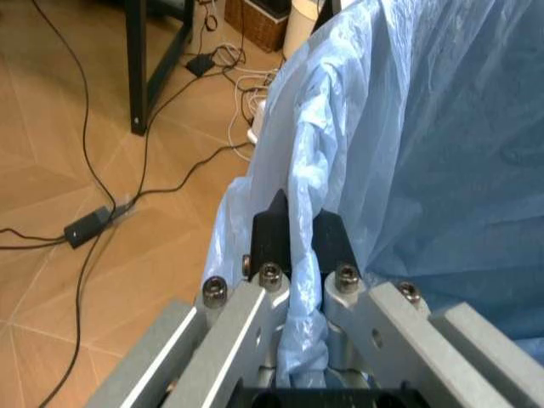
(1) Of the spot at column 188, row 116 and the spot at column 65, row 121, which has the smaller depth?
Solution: The spot at column 65, row 121, I think.
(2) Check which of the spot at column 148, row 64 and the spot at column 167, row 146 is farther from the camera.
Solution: The farther one is the spot at column 148, row 64.
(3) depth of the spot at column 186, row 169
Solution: About 44.3 inches from the camera.
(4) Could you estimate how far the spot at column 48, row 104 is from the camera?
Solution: It's 42.6 inches away.
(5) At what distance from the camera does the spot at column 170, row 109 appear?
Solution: It's about 50.6 inches away.
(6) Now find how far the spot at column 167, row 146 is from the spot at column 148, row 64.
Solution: Around 18.8 inches.
